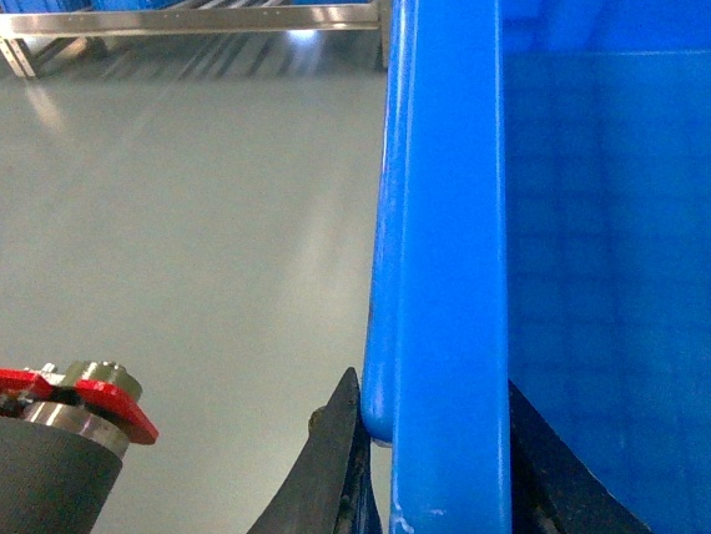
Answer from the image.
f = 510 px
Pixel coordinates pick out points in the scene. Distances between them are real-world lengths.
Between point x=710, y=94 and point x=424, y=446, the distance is 27.0cm.
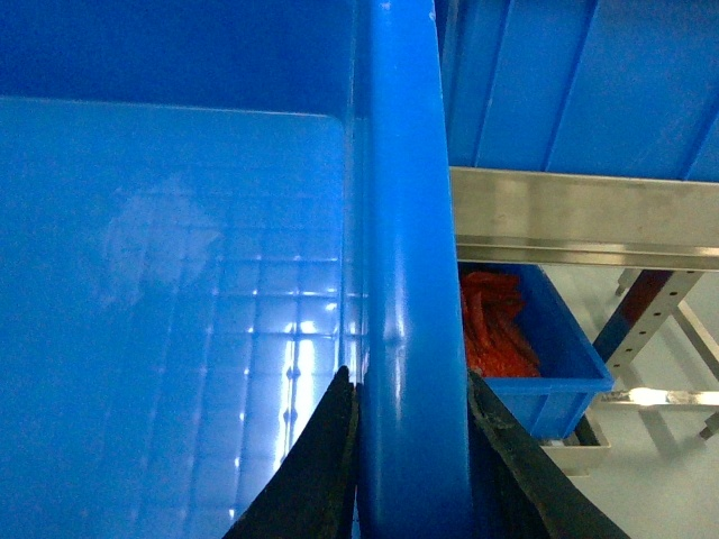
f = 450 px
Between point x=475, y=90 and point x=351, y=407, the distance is 35.3cm.
